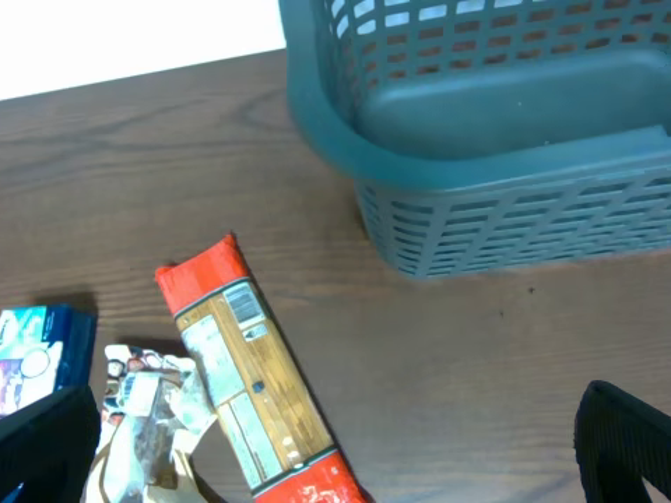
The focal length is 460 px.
Is point x=462, y=168 nearer the camera than point x=35, y=438 is? Reply YES or NO.
NO

Check if point x=615, y=146 is closer to camera than point x=105, y=424. Reply YES or NO.
YES

Give me the depth of point x=635, y=53. [cm]
about 51.5 centimeters

